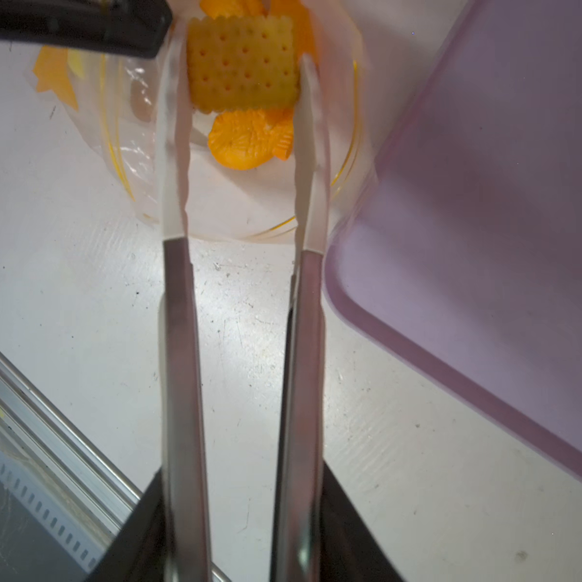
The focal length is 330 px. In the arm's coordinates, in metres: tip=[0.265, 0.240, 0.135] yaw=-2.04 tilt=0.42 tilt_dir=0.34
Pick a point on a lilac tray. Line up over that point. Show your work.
Lilac tray: pixel (528, 255)
Going straight down, the gripper lands at: (250, 476)
Offset right in the image ≈ 0.109 m
Offset up in the image ≈ 0.054 m
Image right, in the arm's axes = (cos(yaw), sin(yaw)) = (cos(-2.04), sin(-2.04)) = (-0.452, -0.892)
Image up, in the arm's axes = (-sin(yaw), cos(yaw)) = (0.892, -0.452)
Move = offset right * image right + offset up * image up = 0.109 * (-0.452, -0.892) + 0.054 * (0.892, -0.452) = (-0.001, -0.122) m
New position = tip + move = (0.265, 0.240) + (-0.001, -0.122) = (0.264, 0.118) m
Distance to move = sqrt((-0.001)^2 + (-0.122)^2) = 0.122 m
Already lined up (within 0.02 m)? 0.122 >= 0.02, so no
